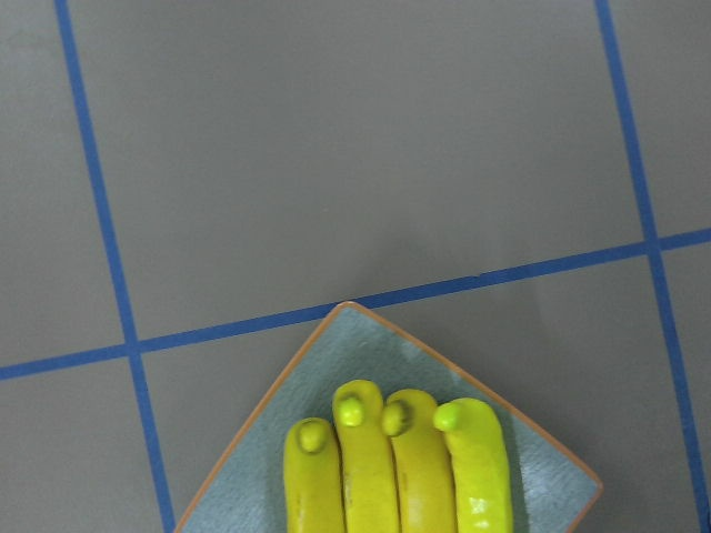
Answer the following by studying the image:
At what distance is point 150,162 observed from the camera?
398mm

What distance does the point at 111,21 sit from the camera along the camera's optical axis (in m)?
0.40

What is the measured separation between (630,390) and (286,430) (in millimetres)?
261

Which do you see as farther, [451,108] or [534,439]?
[451,108]

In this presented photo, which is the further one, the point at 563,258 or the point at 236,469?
the point at 563,258

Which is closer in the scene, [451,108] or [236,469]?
[236,469]

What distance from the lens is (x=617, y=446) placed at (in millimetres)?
393

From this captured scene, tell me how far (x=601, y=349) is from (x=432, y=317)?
130 mm

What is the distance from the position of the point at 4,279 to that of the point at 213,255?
0.546ft

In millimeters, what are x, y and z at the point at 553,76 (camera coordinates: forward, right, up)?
(389, 150, 146)

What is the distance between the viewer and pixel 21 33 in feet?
1.31

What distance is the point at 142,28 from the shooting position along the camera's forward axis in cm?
39.6

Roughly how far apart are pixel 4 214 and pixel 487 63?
0.39 meters

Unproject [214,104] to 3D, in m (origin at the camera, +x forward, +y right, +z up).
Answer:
(0.396, -0.108, 0.126)

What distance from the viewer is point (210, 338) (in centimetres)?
40.0

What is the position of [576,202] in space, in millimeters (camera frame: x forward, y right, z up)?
(391, 167, 50)

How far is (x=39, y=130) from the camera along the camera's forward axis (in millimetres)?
400

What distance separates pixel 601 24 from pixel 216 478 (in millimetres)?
429

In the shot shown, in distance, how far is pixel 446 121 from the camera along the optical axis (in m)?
0.39

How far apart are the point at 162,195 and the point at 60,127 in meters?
0.10

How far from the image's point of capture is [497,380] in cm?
39.4
